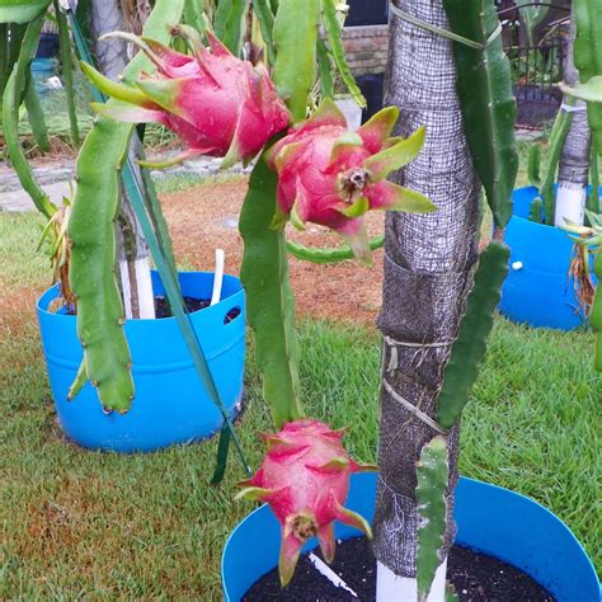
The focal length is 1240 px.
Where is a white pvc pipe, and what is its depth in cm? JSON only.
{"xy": [140, 287], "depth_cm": 285.6}
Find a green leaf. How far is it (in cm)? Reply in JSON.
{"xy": [269, 297], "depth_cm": 171.9}
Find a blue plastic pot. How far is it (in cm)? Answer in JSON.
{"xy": [153, 374], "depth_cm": 282.8}
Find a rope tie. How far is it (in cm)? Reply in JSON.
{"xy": [403, 343], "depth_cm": 183.6}
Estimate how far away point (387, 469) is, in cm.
191.3
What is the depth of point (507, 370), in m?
3.198
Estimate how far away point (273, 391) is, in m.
1.745
